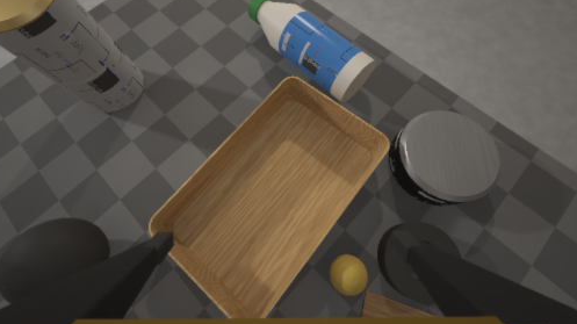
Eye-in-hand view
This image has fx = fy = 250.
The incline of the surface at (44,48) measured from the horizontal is 90°.
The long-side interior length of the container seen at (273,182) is 18.3 cm.
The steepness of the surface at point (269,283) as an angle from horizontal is 0°.
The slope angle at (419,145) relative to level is 0°.
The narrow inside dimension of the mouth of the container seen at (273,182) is 11.1 cm.
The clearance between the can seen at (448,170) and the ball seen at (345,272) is 7.8 cm.
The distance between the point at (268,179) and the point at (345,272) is 10.5 cm.
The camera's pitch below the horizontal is 73°.
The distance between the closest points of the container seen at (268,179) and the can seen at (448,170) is 1.3 cm.
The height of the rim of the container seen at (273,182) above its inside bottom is 4.0 cm.
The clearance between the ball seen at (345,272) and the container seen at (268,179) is 1.9 cm.
